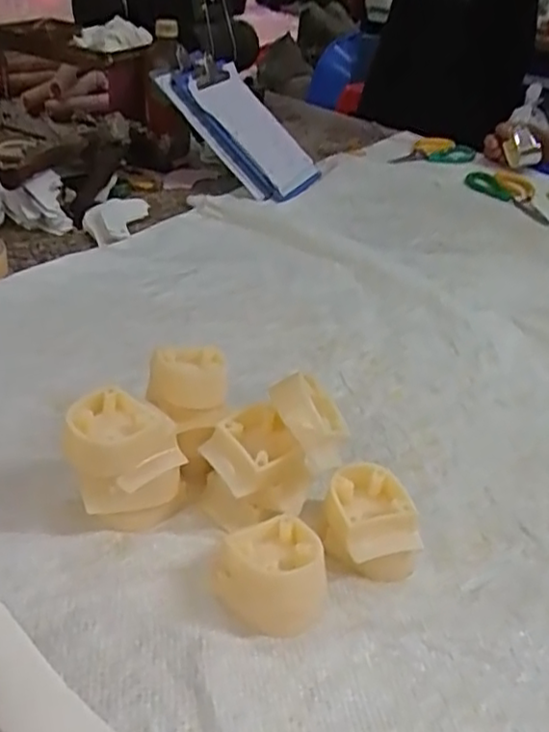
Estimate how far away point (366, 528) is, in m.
0.383
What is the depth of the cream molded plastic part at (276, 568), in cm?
36.5
